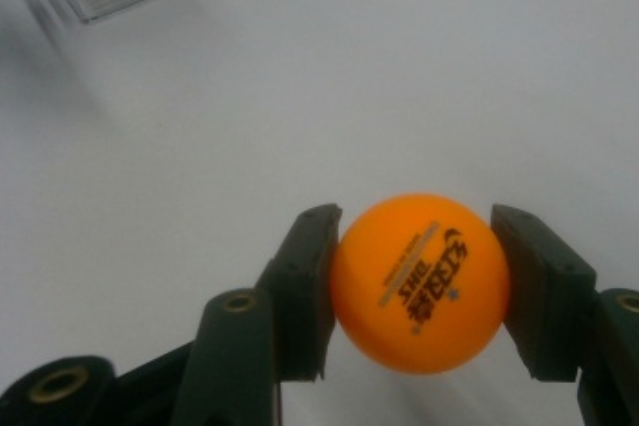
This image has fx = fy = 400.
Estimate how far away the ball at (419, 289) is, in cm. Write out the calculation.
Actual size ≈ 3.6 cm
Endpoints: (419, 194), (419, 372)
Size in the image = 372 - 194 = 178 px
Distance = focal length × actual size / size in the image = 400 × 3.6 / 178 = 8.1 cm
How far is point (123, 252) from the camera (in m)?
0.18
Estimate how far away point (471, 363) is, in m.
0.14
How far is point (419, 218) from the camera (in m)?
0.08
